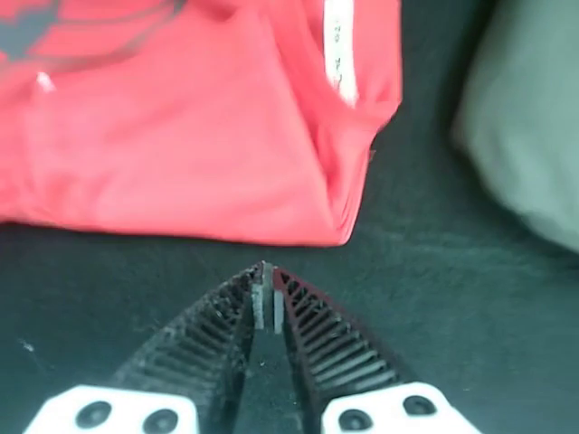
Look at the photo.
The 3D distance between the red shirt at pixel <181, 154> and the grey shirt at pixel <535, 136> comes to 0.15 meters.
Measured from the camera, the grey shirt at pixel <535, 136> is 0.17 meters away.
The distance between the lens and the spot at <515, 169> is 0.18 meters.
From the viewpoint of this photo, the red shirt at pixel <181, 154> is 0.18 meters away.
